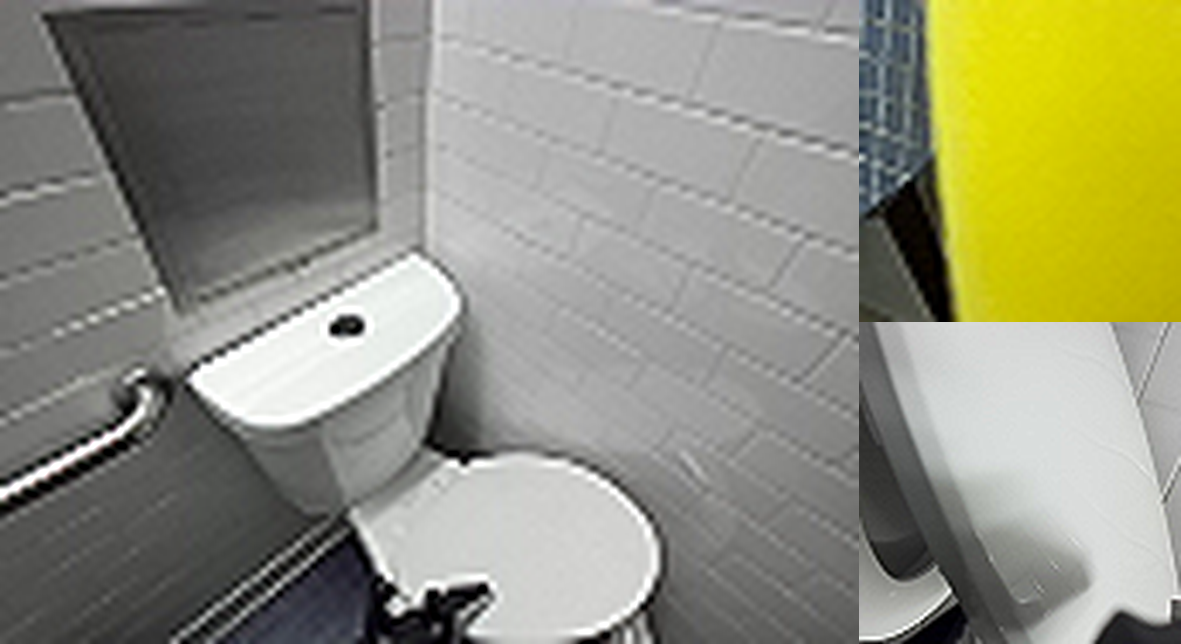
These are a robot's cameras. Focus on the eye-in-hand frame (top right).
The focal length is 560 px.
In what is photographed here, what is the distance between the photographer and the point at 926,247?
1.653 ft

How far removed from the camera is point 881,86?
0.855 m

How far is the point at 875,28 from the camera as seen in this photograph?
840 millimetres

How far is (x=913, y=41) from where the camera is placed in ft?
2.632

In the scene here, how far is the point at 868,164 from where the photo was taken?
90.2 centimetres

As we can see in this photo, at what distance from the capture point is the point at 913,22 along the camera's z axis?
31.26 inches
